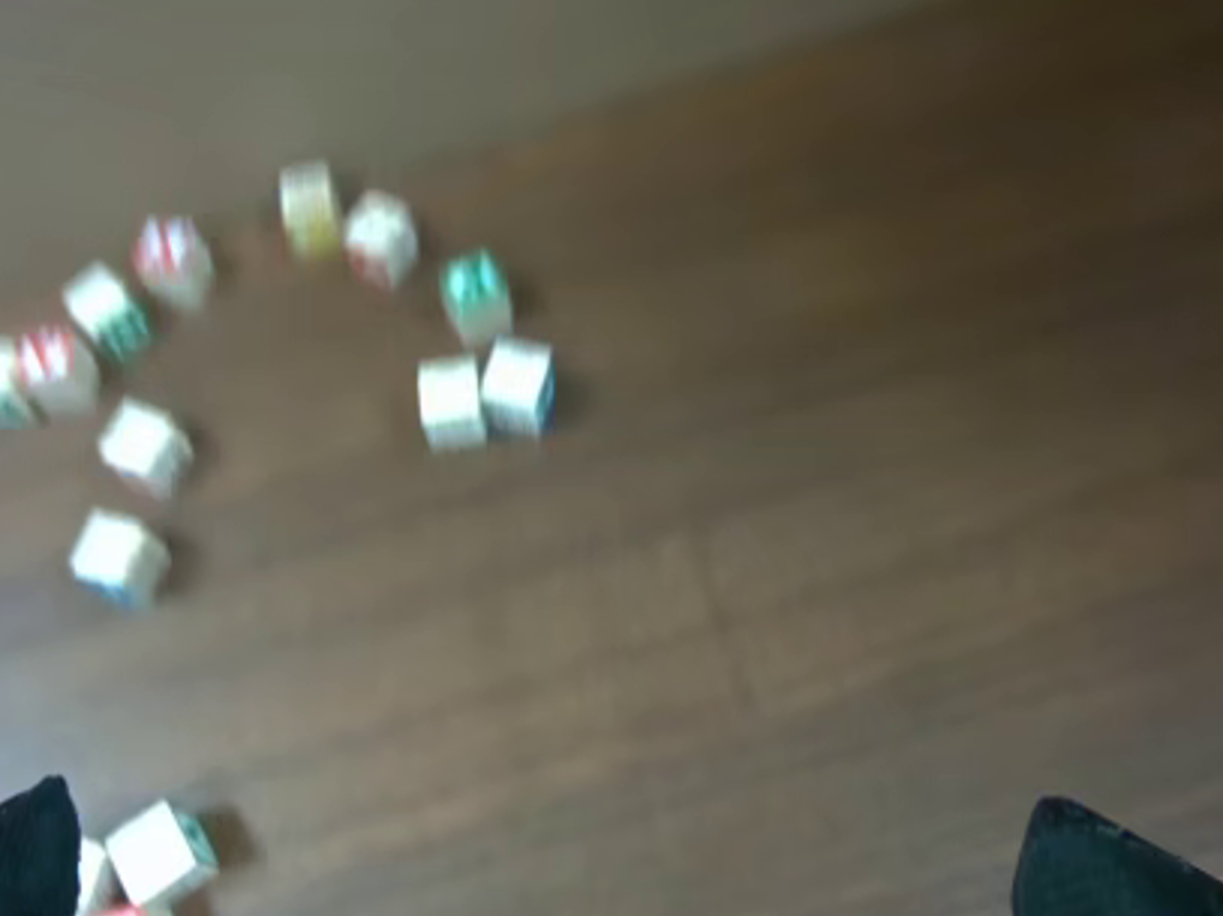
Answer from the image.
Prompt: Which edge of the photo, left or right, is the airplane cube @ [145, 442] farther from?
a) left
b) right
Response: b

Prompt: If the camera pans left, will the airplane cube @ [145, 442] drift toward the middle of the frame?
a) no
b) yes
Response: b

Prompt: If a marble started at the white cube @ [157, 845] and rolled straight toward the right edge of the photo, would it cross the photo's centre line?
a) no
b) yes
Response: b

